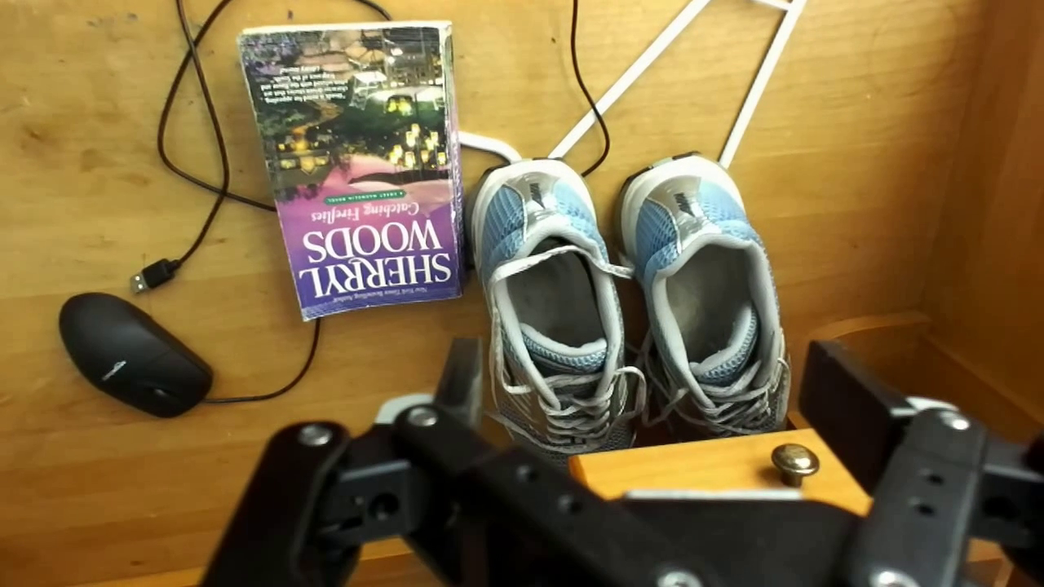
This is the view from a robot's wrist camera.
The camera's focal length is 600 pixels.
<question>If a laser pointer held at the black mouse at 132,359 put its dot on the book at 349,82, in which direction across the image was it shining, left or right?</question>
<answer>Right</answer>
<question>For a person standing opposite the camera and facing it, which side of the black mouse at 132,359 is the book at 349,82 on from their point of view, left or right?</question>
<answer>Left</answer>
